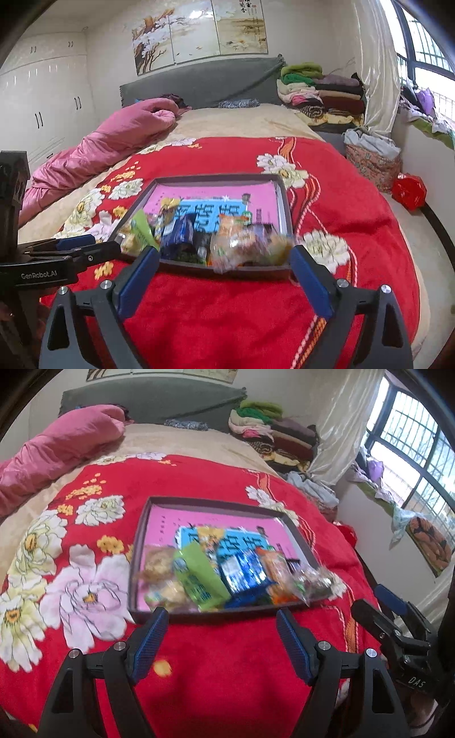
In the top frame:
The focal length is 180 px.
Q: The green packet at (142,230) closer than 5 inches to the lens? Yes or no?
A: no
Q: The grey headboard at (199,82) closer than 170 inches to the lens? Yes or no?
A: yes
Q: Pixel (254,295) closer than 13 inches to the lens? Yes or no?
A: yes
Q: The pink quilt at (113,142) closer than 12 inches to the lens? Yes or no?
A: no
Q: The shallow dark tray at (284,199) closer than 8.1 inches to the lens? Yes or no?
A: no
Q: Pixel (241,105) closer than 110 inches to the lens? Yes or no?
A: yes
